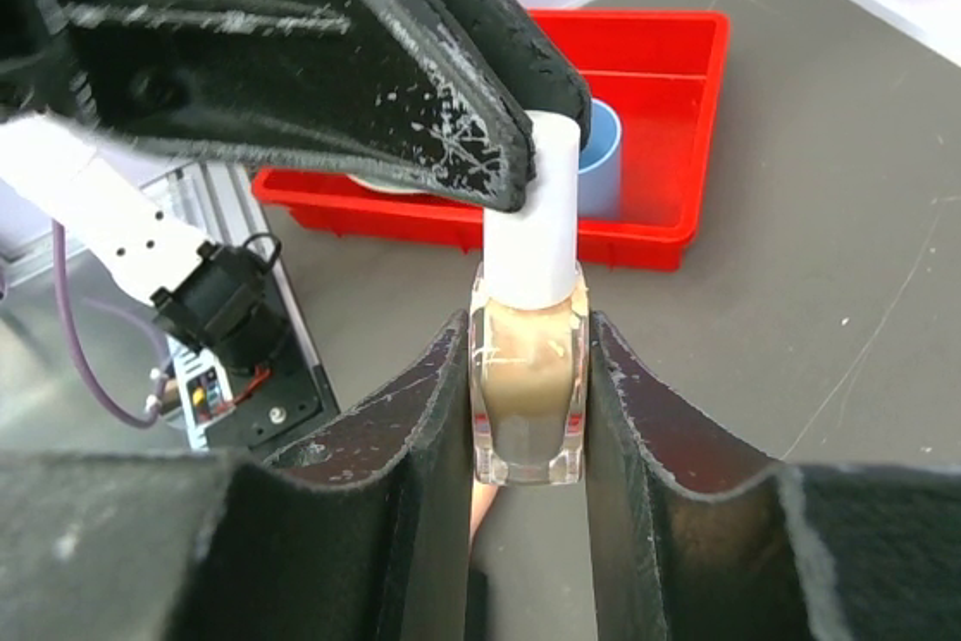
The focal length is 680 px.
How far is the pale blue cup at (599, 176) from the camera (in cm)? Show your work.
True size ≈ 9.8 cm
Edges: (598, 217), (602, 102)
Apparent size = sqrt((602 - 598)^2 + (217 - 102)^2) = 115 px
Depth = focal length * true size / apparent size = 680 * 9.8 / 115 = 57.9 cm
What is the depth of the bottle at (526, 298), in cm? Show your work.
True size ≈ 2.0 cm
Edges: (472, 298), (586, 298)
Apparent size = 586 - 472 = 114 px
Depth = focal length * true size / apparent size = 680 * 2.0 / 114 = 11.9 cm
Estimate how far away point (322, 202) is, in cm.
63.9
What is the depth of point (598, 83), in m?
0.775
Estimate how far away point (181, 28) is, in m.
0.109
